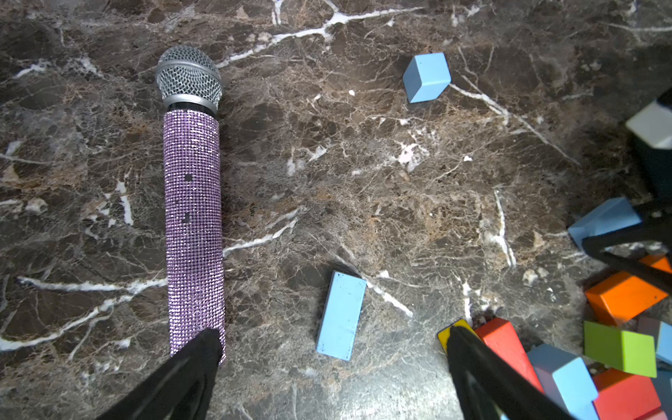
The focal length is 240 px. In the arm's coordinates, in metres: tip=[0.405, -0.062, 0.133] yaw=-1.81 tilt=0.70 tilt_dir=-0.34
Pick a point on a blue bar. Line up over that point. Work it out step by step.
Blue bar: pixel (341, 316)
Where the gripper would land: (318, 296)
Error right in the picture: about 0.018 m
Error up in the picture: about -0.014 m
Picture right, in the arm's axes = (cos(yaw), sin(yaw)) = (cos(-1.81), sin(-1.81)) = (-0.237, -0.972)
Picture up, in the arm's axes = (-sin(yaw), cos(yaw)) = (0.972, -0.237)
Move = error right * picture right + error up * picture up = 0.018 * (-0.237, -0.972) + (-0.014) * (0.972, -0.237) = (-0.018, -0.014) m
New position = tip + move = (0.405, -0.062) + (-0.018, -0.014) = (0.387, -0.076) m
Length of the move = sqrt((-0.018)^2 + (-0.014)^2) = 0.023 m
Lined up to begin with (within 0.02 m)? 0.023 >= 0.02, so no
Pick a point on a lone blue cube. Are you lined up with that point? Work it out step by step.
Lone blue cube: pixel (427, 76)
Where the gripper would land: (318, 296)
Error right in the picture: about 0.099 m
Error up in the picture: about 0.187 m
Picture right, in the arm's axes = (cos(yaw), sin(yaw)) = (cos(-1.81), sin(-1.81)) = (-0.237, -0.972)
Picture up, in the arm's axes = (-sin(yaw), cos(yaw)) = (0.972, -0.237)
Move = error right * picture right + error up * picture up = 0.099 * (-0.237, -0.972) + 0.187 * (0.972, -0.237) = (0.158, -0.141) m
New position = tip + move = (0.405, -0.062) + (0.158, -0.141) = (0.563, -0.203) m
Length of the move = sqrt(0.158^2 + (-0.141)^2) = 0.212 m
Lined up (within 0.02 m)? 0.212 >= 0.02, so no
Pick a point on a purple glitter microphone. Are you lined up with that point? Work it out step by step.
Purple glitter microphone: pixel (192, 203)
Where the gripper would land: (318, 296)
Error right in the picture: about -0.095 m
Error up in the picture: about 0.066 m
Picture right, in the arm's axes = (cos(yaw), sin(yaw)) = (cos(-1.81), sin(-1.81)) = (-0.237, -0.972)
Picture up, in the arm's axes = (-sin(yaw), cos(yaw)) = (0.972, -0.237)
Move = error right * picture right + error up * picture up = -0.095 * (-0.237, -0.972) + 0.066 * (0.972, -0.237) = (0.087, 0.077) m
New position = tip + move = (0.405, -0.062) + (0.087, 0.077) = (0.492, 0.015) m
Length of the move = sqrt(0.087^2 + 0.077^2) = 0.116 m
Lined up (within 0.02 m)? 0.116 >= 0.02, so no
